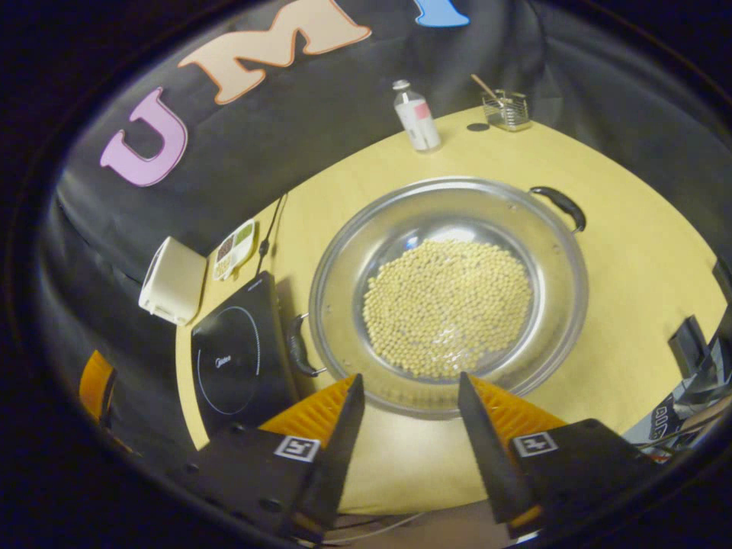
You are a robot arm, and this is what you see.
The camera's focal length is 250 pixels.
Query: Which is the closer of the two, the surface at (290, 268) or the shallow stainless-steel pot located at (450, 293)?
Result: The shallow stainless-steel pot located at (450, 293)
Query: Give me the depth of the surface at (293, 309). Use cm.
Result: 39.2 centimetres
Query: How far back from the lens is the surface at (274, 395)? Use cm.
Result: 26.7 centimetres
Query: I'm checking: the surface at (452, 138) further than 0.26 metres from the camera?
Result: Yep
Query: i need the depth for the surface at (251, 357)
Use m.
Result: 0.315 metres
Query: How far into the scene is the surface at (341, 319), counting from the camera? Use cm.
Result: 29.1 centimetres
